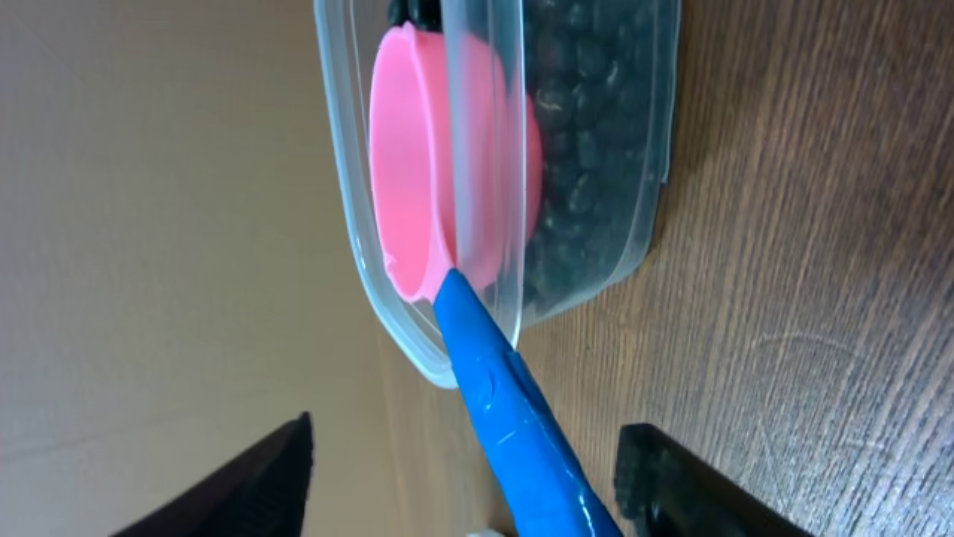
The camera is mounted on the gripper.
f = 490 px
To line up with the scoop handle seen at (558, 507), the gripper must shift right.
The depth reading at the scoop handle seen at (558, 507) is 7 cm.
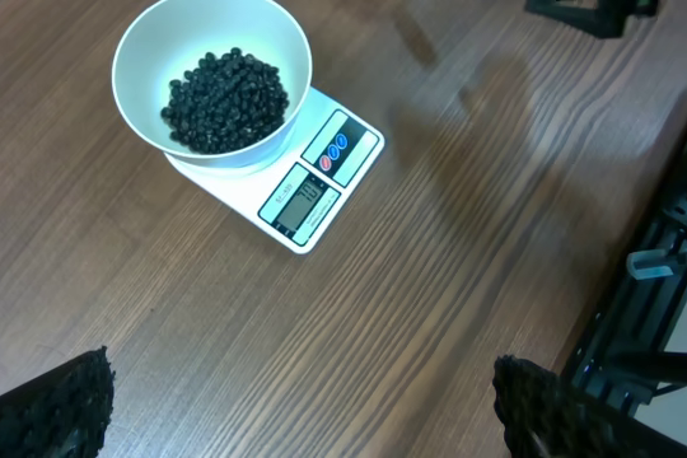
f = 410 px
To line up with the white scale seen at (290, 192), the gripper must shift left.
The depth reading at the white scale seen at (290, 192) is 40 cm.
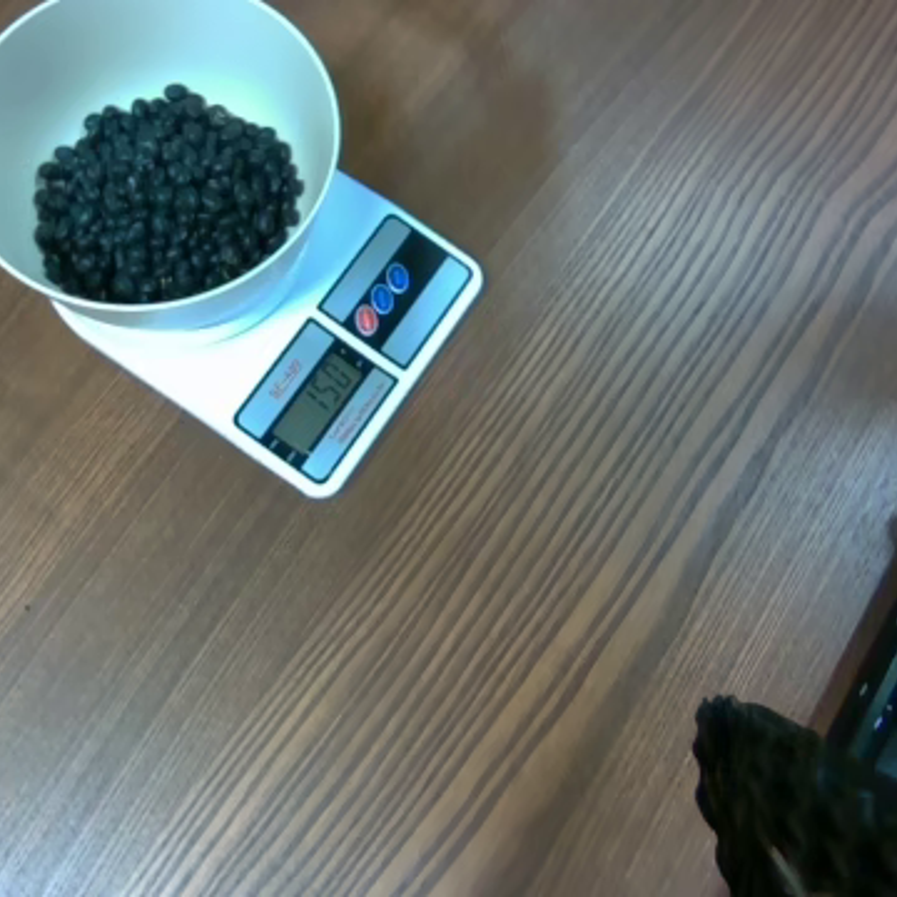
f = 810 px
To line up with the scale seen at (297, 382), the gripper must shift left.
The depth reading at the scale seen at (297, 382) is 40 cm.
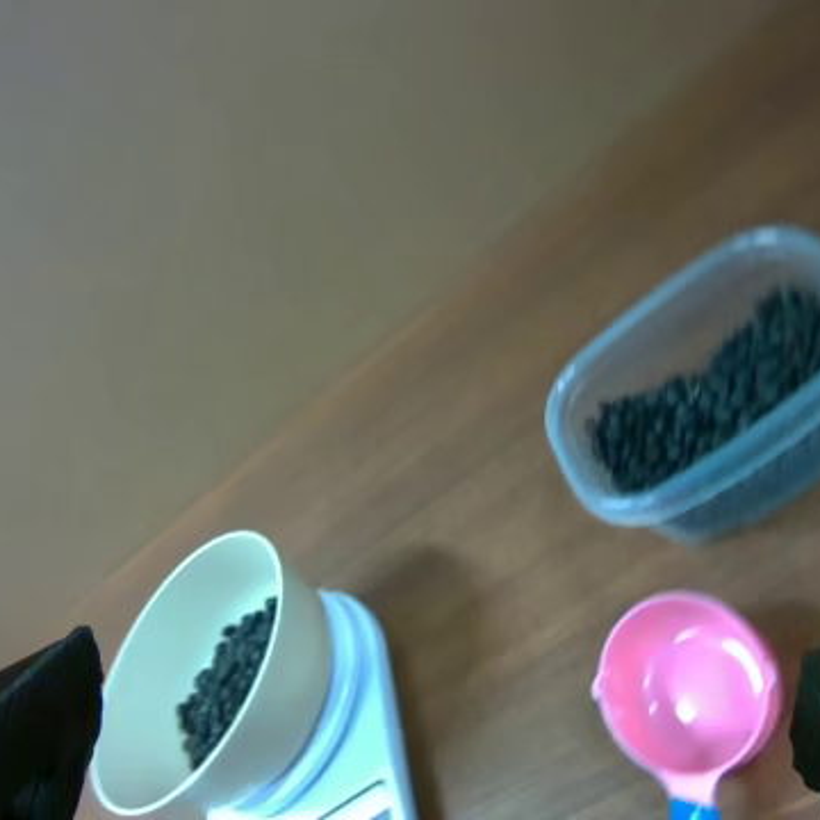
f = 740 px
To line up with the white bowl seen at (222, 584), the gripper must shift left.
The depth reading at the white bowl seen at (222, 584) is 51 cm.
